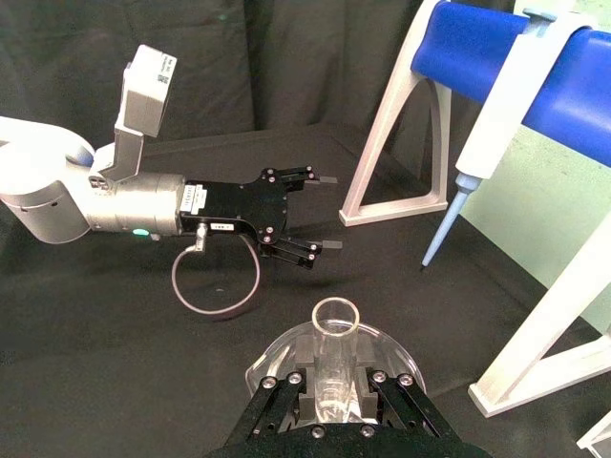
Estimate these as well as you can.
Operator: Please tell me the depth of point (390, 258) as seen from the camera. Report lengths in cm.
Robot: ~47.2cm.
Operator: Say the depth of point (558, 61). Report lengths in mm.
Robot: ~264mm.
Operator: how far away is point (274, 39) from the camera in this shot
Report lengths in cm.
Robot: ~68.3cm.
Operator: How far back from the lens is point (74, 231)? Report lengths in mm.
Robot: ~345mm.
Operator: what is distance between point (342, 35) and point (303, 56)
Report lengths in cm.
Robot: ~8.2cm.
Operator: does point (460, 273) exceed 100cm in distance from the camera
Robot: Nope.
